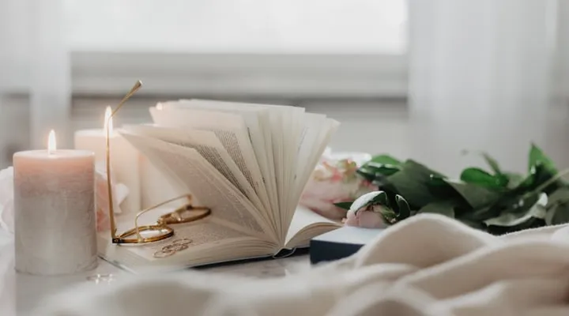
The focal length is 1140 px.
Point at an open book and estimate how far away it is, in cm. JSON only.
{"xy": [232, 178], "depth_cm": 92.9}
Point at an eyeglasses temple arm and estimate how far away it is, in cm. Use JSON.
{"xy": [108, 155], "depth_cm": 93.3}
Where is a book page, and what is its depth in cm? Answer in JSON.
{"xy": [197, 251], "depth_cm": 88.8}
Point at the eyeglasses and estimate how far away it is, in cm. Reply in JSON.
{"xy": [163, 220], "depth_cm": 98.9}
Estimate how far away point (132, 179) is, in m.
1.089
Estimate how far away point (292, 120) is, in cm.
92.3
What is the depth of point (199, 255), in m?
0.888
